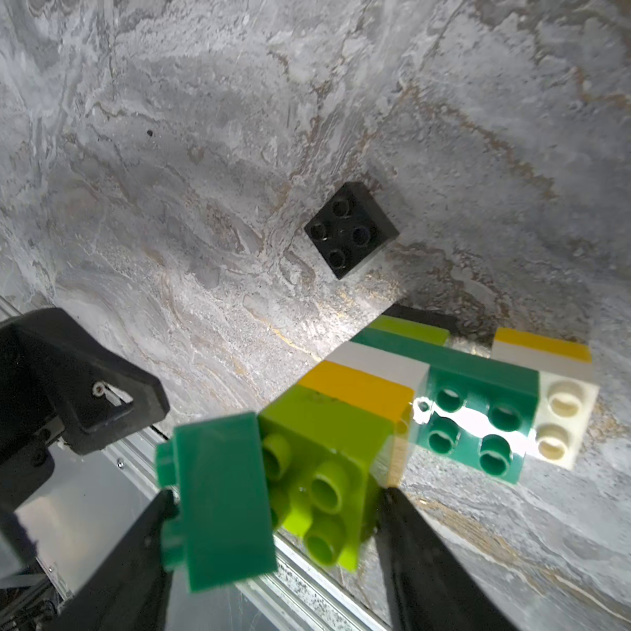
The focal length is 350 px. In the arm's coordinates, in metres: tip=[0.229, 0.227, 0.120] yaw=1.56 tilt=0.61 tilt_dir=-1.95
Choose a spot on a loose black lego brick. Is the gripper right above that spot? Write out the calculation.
Loose black lego brick: pixel (349, 229)
Going straight down, the gripper lands at: (284, 509)
Error right in the picture ≈ -0.025 m, after correcting for the viewing angle (in raw pixels, the point is right of the landing spot)
Error up in the picture ≈ 0.065 m
Picture right, in the arm's axes = (cos(yaw), sin(yaw)) = (cos(1.56), sin(1.56)) = (0.011, 1.000)
Picture up, in the arm's axes = (-sin(yaw), cos(yaw)) = (-1.000, 0.011)
Move = error right * picture right + error up * picture up = -0.025 * (0.011, 1.000) + 0.065 * (-1.000, 0.011) = (-0.065, -0.024) m
Target = tip + move = (0.229, 0.227) + (-0.065, -0.024) = (0.164, 0.203) m
Length of the move = sqrt((-0.065)^2 + (-0.024)^2) = 0.069 m
Lined up (within 0.02 m)? 0.069 >= 0.02, so no
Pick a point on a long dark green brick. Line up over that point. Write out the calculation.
Long dark green brick: pixel (219, 502)
Going straight down, the gripper lands at: (284, 509)
Error right in the picture ≈ -0.003 m
Error up in the picture ≈ 0.016 m
Picture right, in the arm's axes = (cos(yaw), sin(yaw)) = (cos(1.56), sin(1.56)) = (0.011, 1.000)
Picture up, in the arm's axes = (-sin(yaw), cos(yaw)) = (-1.000, 0.011)
Move = error right * picture right + error up * picture up = -0.003 * (0.011, 1.000) + 0.016 * (-1.000, 0.011) = (-0.016, -0.003) m
Target = tip + move = (0.229, 0.227) + (-0.016, -0.003) = (0.213, 0.224) m
Length of the move = sqrt((-0.016)^2 + (-0.003)^2) = 0.016 m
Lined up already (within 0.02 m)? 0.016 < 0.02, so yes
